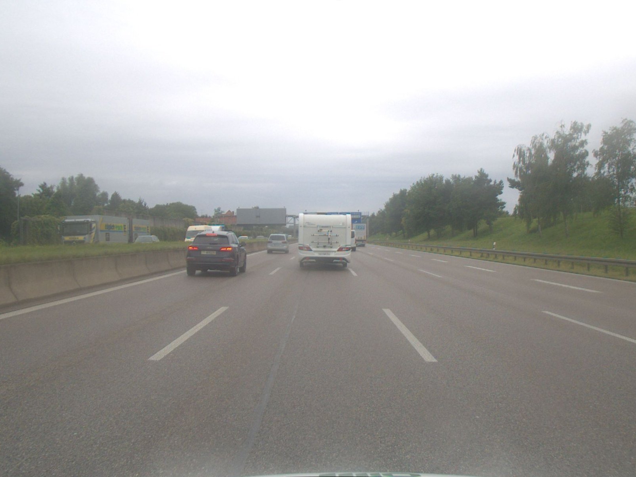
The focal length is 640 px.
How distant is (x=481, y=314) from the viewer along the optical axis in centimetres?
1335

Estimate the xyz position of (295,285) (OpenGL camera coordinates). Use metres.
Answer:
(-0.74, -1.43, -20.62)

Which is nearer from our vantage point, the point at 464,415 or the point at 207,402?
the point at 464,415

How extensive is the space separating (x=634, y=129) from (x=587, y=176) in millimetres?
13823

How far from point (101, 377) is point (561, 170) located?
6191 cm

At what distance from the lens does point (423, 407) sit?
5920 mm

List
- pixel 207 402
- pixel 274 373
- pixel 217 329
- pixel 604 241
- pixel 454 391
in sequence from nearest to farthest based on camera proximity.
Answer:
pixel 207 402 → pixel 454 391 → pixel 274 373 → pixel 217 329 → pixel 604 241

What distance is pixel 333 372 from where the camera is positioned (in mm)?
7445

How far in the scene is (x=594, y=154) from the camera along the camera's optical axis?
5455 centimetres

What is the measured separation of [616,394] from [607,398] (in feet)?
0.59

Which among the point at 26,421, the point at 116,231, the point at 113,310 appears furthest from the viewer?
the point at 116,231

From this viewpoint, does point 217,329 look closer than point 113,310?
Yes

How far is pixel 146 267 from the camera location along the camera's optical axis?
78.5ft

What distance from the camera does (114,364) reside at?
7.75m

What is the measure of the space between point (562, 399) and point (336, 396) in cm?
220

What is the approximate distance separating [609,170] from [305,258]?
36254 millimetres

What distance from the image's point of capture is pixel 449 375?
23.9ft

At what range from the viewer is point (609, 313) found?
45.8ft

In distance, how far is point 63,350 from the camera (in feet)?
28.1

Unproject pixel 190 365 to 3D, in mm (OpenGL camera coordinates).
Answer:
(-1534, -1449, -7759)

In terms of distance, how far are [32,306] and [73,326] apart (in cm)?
348

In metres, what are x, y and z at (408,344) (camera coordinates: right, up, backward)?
(1.32, -1.47, -9.37)

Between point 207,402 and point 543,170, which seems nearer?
point 207,402
